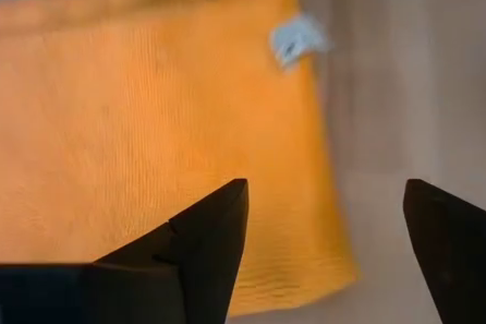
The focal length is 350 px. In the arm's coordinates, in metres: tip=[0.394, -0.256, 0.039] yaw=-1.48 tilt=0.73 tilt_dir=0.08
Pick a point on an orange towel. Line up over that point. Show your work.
Orange towel: pixel (122, 99)
Where the gripper would land: (319, 220)
Error right in the picture ~ -0.090 m
Error up in the picture ~ 0.056 m
Picture right, in the arm's axes = (cos(yaw), sin(yaw)) = (cos(-1.48), sin(-1.48)) = (0.091, -0.996)
Picture up, in the arm's axes = (-sin(yaw), cos(yaw)) = (0.996, 0.091)
Move = error right * picture right + error up * picture up = -0.090 * (0.091, -0.996) + 0.056 * (0.996, 0.091) = (0.048, 0.095) m
Target = tip + move = (0.394, -0.256) + (0.048, 0.095) = (0.442, -0.161) m
Distance to move = sqrt(0.048**2 + 0.095**2) = 0.106 m
Lined up already (within 0.02 m)? 0.106 >= 0.02, so no
